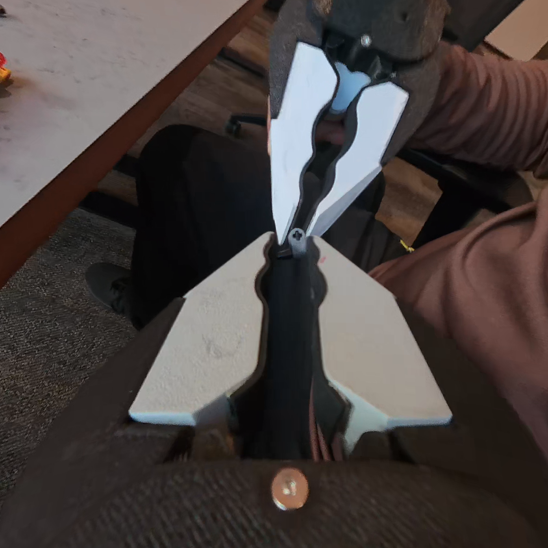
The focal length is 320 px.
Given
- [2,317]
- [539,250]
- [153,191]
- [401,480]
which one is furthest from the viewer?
[2,317]

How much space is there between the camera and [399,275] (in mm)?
260

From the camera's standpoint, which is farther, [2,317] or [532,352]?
[2,317]

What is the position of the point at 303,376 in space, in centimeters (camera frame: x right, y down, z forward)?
(2.7, 8.7, 27.0)

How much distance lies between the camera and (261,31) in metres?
1.977

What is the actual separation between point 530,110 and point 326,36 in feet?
0.720

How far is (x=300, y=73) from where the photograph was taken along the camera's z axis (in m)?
0.158

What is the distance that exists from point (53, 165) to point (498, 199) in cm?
38.0

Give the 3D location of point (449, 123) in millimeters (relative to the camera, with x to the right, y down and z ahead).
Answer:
(157, -133, 267)

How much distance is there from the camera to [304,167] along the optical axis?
0.529 ft

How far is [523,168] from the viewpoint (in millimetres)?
301

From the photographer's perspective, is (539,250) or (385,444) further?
(539,250)

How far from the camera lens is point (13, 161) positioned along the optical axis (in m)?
0.162

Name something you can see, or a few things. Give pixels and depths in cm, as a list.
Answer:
- table (87,24): 24.3 cm
- dark trouser leg (193,200): 35.3 cm

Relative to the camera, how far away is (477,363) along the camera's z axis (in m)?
0.166

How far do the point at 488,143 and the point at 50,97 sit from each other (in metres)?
0.344

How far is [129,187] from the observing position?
1036mm

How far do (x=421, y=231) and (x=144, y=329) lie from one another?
444mm
